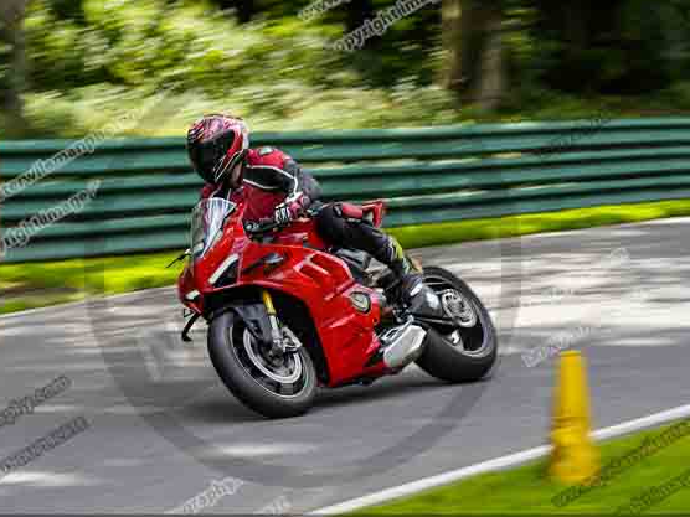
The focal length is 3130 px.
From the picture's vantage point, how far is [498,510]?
1293 cm

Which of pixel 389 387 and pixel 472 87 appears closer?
pixel 389 387

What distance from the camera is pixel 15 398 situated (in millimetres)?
18584

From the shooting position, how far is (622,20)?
57483 mm

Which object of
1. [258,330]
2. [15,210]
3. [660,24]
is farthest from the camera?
[660,24]

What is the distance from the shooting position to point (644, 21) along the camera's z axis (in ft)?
196

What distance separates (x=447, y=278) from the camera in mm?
18760

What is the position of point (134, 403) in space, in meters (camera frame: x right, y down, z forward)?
(-1.23, 0.85, 18.25)

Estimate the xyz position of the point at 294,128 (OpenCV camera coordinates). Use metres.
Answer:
(-0.64, -1.66, 39.84)

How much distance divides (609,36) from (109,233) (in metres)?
26.9

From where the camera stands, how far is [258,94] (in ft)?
143

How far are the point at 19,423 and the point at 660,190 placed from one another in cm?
2597

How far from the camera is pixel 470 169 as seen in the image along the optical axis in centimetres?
3706

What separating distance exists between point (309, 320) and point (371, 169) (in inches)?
701

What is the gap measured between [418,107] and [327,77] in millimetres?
2408

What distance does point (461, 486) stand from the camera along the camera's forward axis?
1373 cm

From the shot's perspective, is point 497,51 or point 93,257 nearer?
point 93,257

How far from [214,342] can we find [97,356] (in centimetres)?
540

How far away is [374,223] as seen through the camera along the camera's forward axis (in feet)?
58.0

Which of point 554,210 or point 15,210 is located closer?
point 15,210

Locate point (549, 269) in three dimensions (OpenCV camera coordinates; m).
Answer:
(1.88, 0.10, 28.89)

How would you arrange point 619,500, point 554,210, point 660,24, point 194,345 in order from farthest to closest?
point 660,24 → point 554,210 → point 194,345 → point 619,500

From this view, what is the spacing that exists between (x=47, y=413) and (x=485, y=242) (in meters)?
16.0
